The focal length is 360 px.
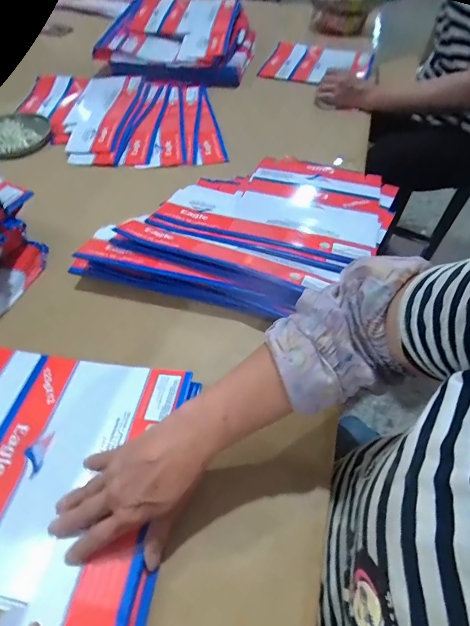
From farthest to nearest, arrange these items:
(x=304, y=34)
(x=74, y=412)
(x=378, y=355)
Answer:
(x=304, y=34), (x=74, y=412), (x=378, y=355)

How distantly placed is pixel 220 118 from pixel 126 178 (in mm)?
610

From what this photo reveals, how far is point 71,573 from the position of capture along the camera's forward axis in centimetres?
32.3

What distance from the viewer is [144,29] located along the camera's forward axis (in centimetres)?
98.5

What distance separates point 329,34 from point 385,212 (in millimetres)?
1079

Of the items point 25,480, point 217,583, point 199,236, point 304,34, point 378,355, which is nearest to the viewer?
point 378,355

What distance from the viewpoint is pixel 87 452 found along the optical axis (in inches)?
15.42

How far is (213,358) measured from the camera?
1.760 ft

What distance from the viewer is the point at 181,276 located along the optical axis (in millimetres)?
504

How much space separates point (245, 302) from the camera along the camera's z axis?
49.2cm

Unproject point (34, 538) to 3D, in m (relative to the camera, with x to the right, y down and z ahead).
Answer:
(-0.190, 0.214, 0.343)

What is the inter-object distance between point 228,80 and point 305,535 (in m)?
1.058

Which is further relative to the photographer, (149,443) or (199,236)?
(199,236)

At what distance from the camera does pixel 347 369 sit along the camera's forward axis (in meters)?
0.313

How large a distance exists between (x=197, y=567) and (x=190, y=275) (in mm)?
335

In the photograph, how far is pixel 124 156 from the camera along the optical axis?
73.2cm

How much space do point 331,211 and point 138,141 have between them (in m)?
0.437

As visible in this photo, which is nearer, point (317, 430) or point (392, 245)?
point (317, 430)

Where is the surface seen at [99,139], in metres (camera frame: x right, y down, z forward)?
(-0.285, -0.363, 0.757)

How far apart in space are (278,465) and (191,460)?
0.121m

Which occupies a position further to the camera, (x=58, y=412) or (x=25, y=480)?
(x=58, y=412)

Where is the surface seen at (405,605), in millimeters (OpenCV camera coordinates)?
(82, 141, 174)

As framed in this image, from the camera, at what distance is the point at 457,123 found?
0.848 metres
